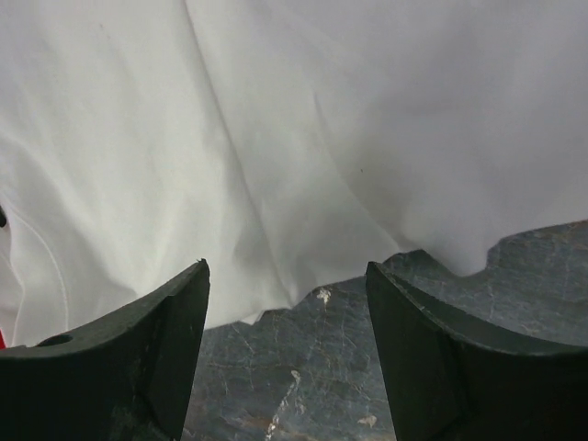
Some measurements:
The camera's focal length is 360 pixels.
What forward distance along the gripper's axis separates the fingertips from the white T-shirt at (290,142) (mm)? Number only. 47
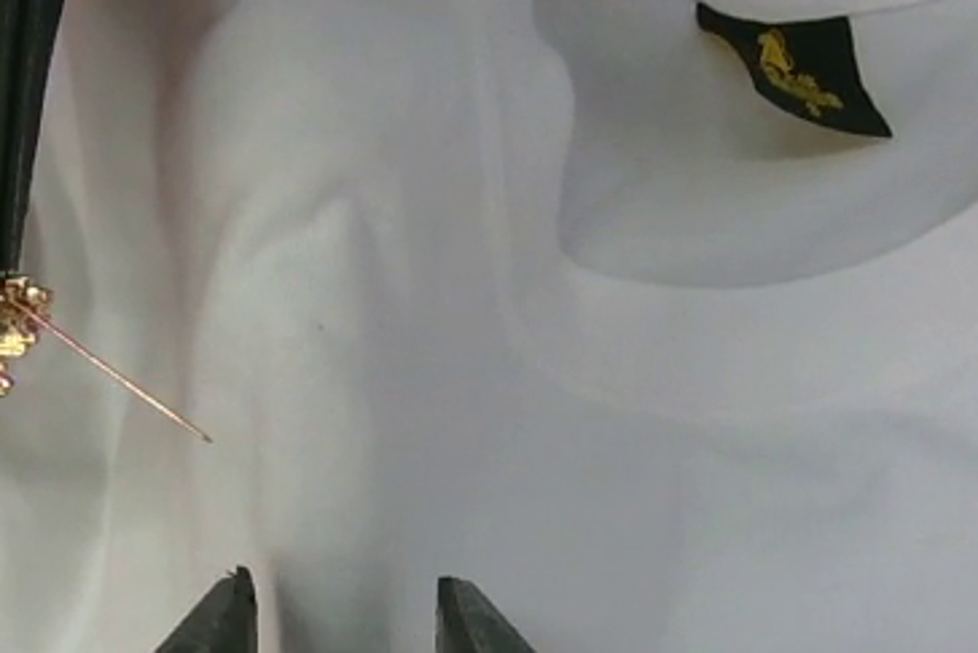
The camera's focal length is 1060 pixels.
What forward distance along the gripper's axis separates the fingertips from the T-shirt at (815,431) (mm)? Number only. 69
